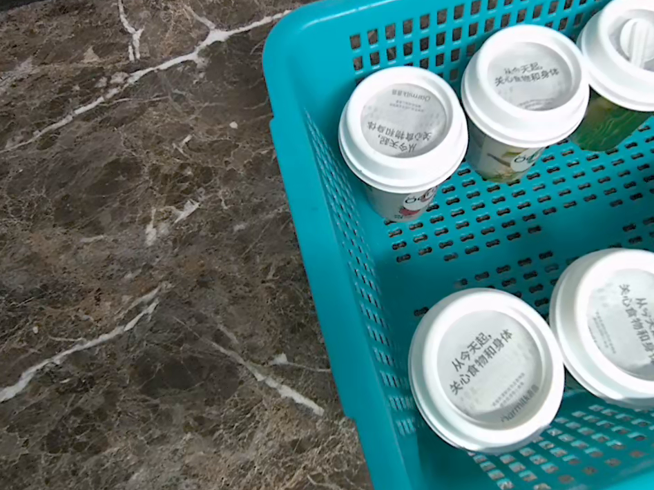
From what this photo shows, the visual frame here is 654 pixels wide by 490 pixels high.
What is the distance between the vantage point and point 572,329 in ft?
0.678

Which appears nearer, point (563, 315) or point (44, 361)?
point (563, 315)

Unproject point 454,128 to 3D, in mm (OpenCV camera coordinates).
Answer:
(69, -58, 246)

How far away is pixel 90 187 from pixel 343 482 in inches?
10.40

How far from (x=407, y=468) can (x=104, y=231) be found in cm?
26.8

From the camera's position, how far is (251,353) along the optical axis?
0.990ft

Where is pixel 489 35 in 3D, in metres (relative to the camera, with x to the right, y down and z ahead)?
(0.103, -0.123, 0.286)

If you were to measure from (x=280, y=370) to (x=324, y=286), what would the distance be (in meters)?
0.114

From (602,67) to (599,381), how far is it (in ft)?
0.550

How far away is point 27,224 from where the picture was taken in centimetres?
35.5

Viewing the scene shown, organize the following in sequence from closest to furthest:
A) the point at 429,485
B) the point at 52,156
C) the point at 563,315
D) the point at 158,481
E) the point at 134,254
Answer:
the point at 429,485
the point at 563,315
the point at 158,481
the point at 134,254
the point at 52,156

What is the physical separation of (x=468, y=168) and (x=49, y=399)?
310 millimetres

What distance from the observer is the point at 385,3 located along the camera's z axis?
25.8 cm

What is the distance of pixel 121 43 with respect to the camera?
408 millimetres

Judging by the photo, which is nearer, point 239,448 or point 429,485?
point 429,485

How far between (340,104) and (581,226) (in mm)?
179

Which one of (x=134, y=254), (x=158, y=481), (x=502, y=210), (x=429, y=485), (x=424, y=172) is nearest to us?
(x=429, y=485)

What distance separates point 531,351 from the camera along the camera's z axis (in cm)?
20.7

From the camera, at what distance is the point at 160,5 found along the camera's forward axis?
417mm

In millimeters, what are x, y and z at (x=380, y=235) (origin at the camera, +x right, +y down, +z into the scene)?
(38, -6, 316)

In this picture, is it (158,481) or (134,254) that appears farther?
(134,254)

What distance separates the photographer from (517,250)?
30.2 centimetres

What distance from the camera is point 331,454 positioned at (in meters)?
0.274
